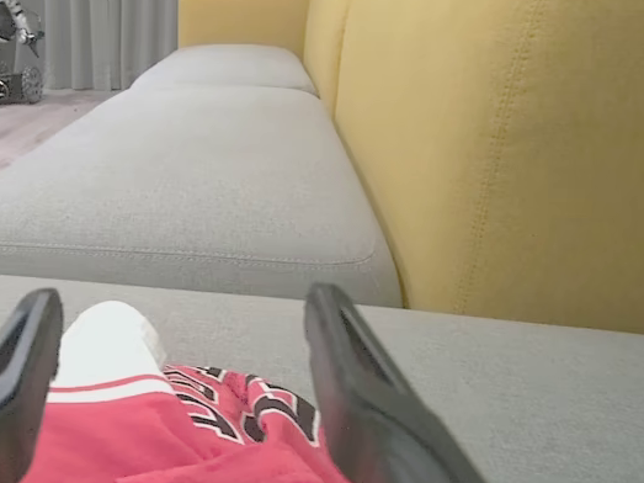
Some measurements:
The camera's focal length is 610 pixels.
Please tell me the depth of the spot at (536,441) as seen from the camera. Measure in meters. 0.339 meters.
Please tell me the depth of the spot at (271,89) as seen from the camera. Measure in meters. 1.576 meters.
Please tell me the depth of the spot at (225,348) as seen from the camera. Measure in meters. 0.379 meters.
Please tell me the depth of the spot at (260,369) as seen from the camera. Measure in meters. 0.361 meters.
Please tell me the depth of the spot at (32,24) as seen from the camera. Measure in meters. 3.175 meters.
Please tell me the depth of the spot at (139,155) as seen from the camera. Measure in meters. 0.839 meters.
